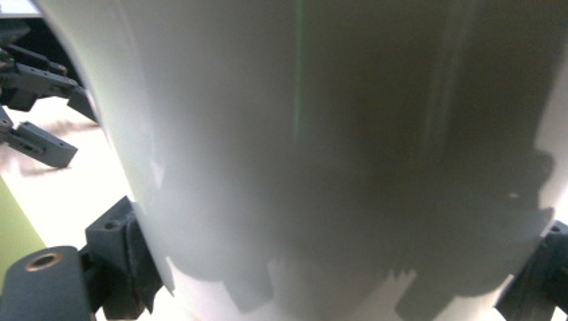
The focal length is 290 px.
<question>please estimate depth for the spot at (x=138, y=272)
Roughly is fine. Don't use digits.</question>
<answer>seven centimetres</answer>
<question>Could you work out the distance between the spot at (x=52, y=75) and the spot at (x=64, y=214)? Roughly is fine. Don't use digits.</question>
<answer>seventeen centimetres</answer>
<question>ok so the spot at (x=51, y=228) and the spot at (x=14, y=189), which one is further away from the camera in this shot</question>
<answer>the spot at (x=14, y=189)</answer>
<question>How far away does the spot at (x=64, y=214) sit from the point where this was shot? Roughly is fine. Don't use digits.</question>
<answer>twenty centimetres</answer>
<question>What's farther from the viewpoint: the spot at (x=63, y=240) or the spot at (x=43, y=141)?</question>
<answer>the spot at (x=43, y=141)</answer>
